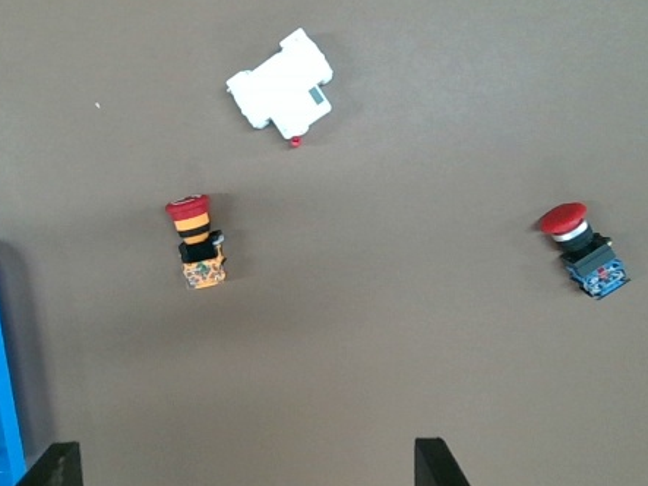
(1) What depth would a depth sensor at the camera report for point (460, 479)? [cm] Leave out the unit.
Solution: 12.7
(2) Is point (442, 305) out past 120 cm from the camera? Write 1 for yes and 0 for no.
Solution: 0
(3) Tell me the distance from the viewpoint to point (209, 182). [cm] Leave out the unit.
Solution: 49.5
